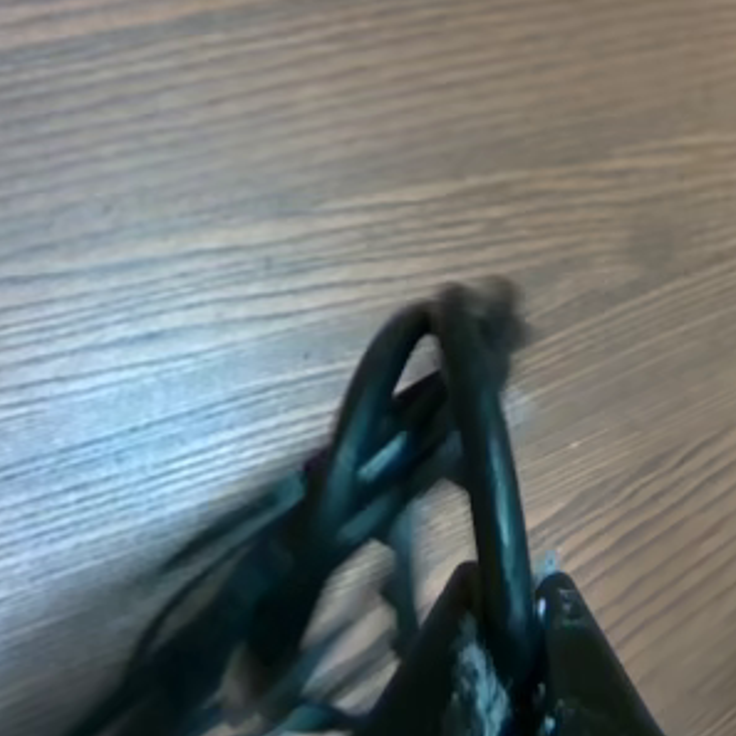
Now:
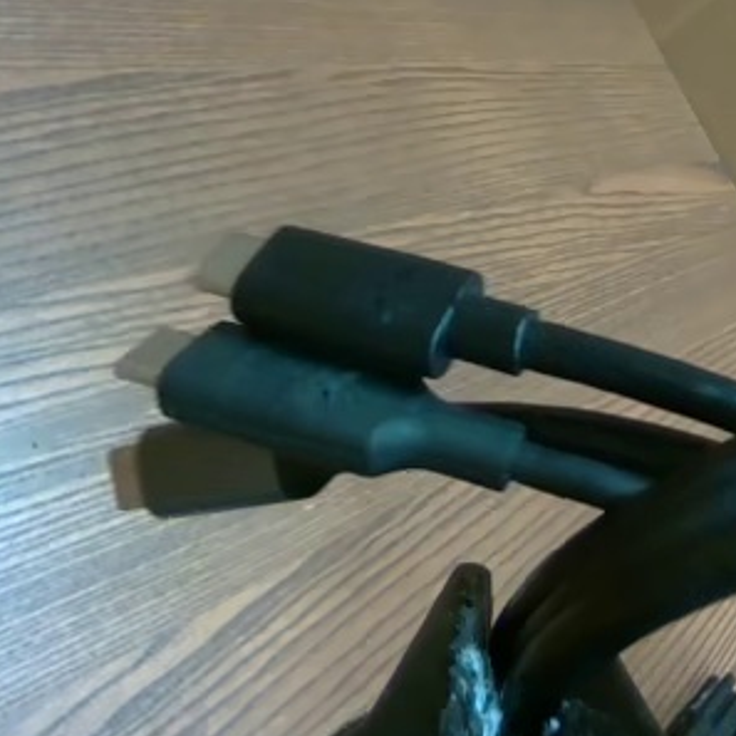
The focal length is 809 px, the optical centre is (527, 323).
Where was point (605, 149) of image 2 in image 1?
out of view
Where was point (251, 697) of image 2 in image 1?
hidden
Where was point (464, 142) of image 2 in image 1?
out of view
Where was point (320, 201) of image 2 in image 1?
[596, 114]
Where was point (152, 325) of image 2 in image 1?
[424, 241]
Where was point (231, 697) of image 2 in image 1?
hidden
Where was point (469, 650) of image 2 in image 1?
on the gripper
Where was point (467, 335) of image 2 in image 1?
moved
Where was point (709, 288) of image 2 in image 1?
out of view
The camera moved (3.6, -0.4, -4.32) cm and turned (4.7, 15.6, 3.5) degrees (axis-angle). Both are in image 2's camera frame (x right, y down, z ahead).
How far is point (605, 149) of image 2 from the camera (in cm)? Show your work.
Match in image 1: out of view, so can't triangulate
Depth by eye ~ 74.2 cm
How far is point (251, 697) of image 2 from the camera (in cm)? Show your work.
Match in image 1: hidden, so can't triangulate
Depth by eye ~ 36.1 cm
